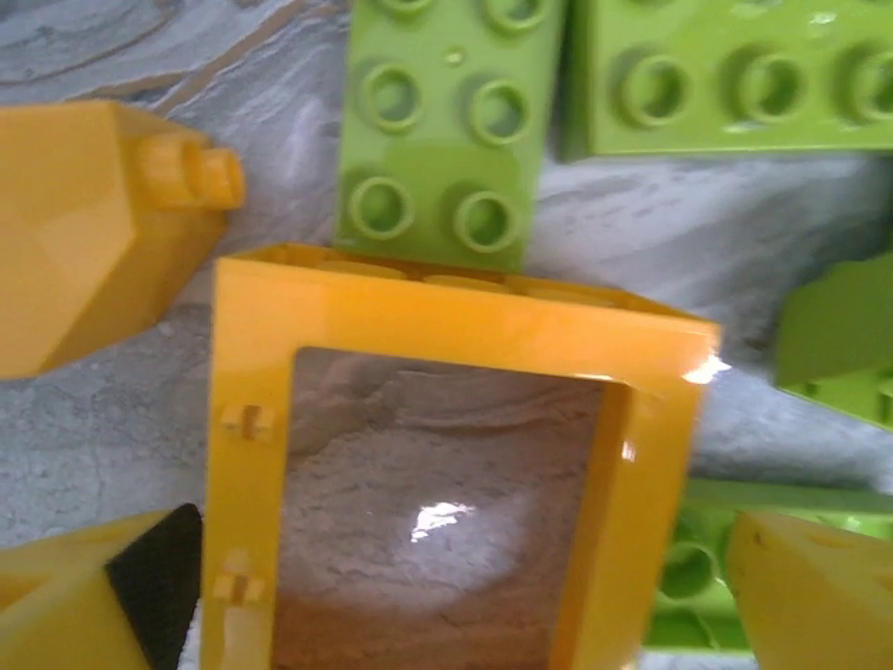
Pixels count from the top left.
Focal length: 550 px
How far forward along the gripper's pointing direction does the lime green plastic brick near x=451, y=77 sit relative to the gripper's fingertips?
Options: 0.2 cm | 0.5 cm | 2.2 cm | 1.0 cm
2.2 cm
Please state the horizontal and vertical adjustment that aligns the gripper's axis with the lime green lego near x=835, y=342.
Options: left: 6.1 cm; up: 3.2 cm | right: 6.1 cm; down: 3.2 cm | right: 6.1 cm; up: 3.2 cm | left: 6.1 cm; down: 3.2 cm
right: 6.1 cm; up: 3.2 cm
To line the hand up with the lime green plastic brick near x=451, y=77, how far left or right, and how far up or down?
Options: left: 0.2 cm; down: 7.1 cm | left: 0.2 cm; up: 7.1 cm
left: 0.2 cm; up: 7.1 cm
